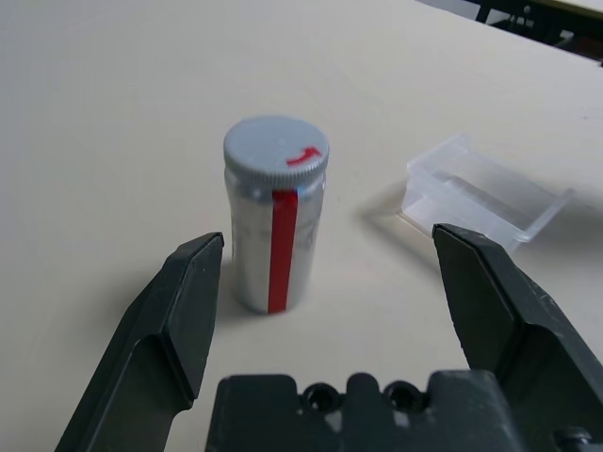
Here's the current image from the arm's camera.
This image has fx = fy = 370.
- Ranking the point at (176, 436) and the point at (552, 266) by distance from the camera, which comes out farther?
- the point at (552, 266)
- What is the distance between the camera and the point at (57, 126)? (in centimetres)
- 34.0 cm
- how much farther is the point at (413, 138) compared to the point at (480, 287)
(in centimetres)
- 31.9 cm
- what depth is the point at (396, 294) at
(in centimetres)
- 25.8 cm
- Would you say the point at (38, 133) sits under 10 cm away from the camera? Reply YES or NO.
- NO
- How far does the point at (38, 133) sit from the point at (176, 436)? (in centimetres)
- 29.8 cm
